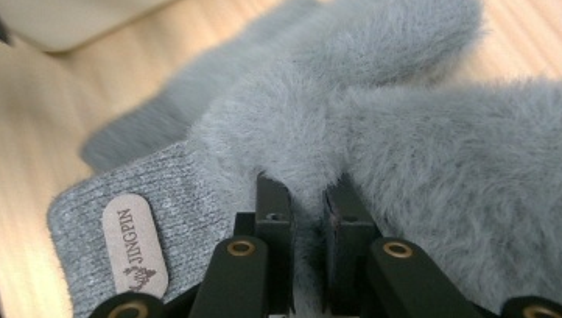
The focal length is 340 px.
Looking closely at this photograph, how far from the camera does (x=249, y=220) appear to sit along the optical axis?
0.083 meters

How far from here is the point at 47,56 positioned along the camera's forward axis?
0.757 ft

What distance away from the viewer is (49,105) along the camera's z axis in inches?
8.70

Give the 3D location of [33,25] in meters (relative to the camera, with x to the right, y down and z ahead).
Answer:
(-0.144, -0.078, 0.192)

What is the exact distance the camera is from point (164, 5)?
0.767 ft

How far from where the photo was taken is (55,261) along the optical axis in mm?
193

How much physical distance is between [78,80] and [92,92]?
0.015 meters

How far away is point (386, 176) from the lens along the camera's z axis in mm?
97

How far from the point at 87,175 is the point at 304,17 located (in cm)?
16.6

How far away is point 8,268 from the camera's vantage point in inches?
7.61

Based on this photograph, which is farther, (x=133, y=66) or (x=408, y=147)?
(x=133, y=66)

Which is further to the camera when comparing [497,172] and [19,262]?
[19,262]

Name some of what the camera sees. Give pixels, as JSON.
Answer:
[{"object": "label", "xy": [136, 245]}]

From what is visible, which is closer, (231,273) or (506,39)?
(231,273)

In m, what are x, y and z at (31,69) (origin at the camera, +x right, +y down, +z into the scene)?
(-0.174, -0.063, 0.229)

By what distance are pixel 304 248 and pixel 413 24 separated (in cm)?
14.2

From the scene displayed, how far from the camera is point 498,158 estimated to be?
3.93 inches
